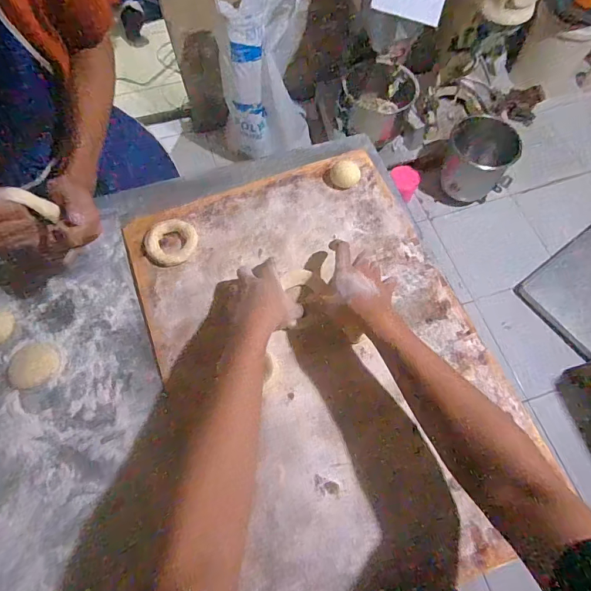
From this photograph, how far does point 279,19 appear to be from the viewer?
147.0cm

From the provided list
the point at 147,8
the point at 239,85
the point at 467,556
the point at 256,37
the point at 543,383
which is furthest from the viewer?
the point at 147,8

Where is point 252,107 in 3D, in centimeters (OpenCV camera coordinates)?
(-17.5, -77.2, 163.8)

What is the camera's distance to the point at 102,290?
24.50 inches

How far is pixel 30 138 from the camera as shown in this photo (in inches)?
22.56

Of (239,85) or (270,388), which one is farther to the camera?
(239,85)

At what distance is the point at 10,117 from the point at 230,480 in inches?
21.91

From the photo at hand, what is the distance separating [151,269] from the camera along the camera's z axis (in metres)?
0.625

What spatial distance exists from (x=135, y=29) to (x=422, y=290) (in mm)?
2354

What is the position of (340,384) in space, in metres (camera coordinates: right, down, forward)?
(0.061, 0.122, 0.550)

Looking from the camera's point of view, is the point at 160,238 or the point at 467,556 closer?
the point at 467,556

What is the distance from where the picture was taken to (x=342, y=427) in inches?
20.69

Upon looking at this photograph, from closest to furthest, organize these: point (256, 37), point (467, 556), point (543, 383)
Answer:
point (467, 556)
point (543, 383)
point (256, 37)

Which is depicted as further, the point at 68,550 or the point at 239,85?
the point at 239,85

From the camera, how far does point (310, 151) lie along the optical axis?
1.835 metres

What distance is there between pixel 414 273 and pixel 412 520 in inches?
13.09

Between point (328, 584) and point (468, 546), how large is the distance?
0.166 meters

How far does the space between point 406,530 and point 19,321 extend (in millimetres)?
606

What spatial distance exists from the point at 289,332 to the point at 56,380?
12.87 inches

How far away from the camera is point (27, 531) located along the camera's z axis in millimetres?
488

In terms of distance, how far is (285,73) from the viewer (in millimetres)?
1614

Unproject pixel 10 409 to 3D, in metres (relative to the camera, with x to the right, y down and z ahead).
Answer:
(-0.380, 0.152, 0.544)

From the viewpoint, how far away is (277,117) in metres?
1.695
